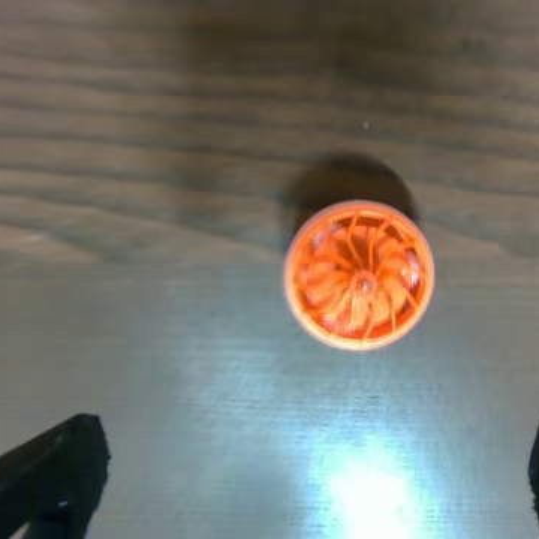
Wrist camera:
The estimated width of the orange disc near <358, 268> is 51 mm.
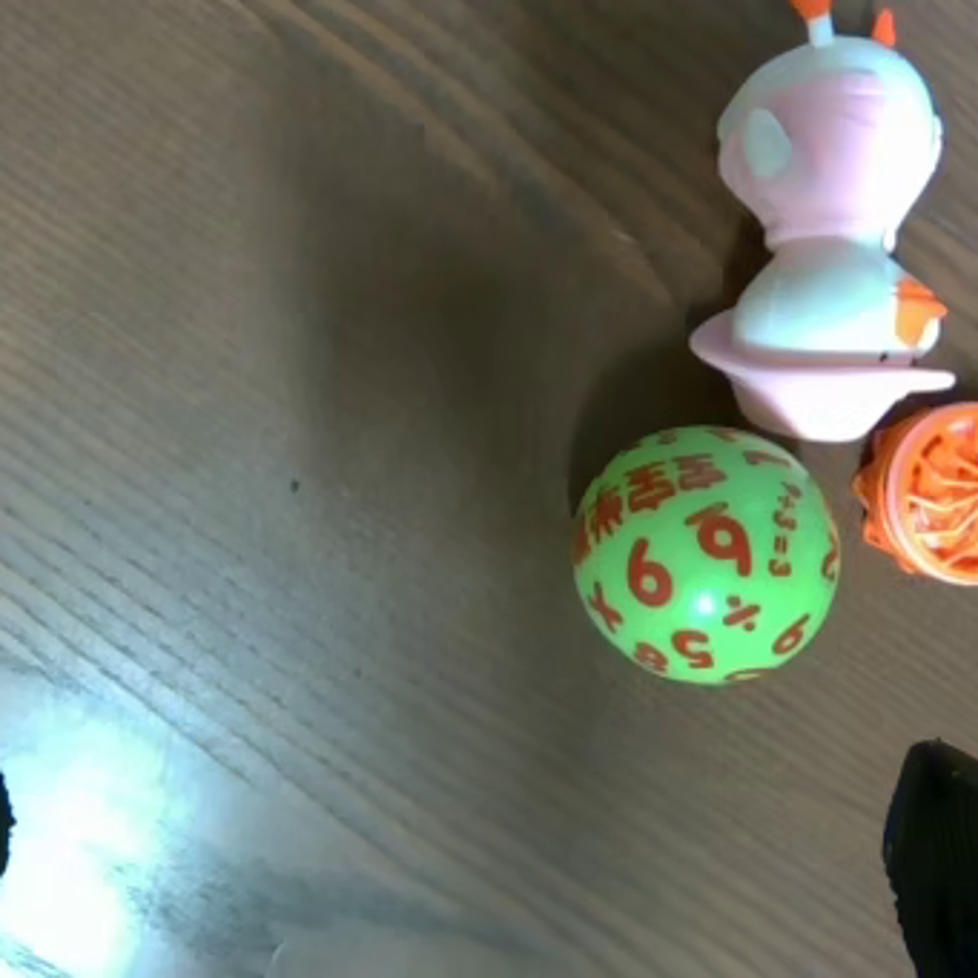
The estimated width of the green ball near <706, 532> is 62 mm.
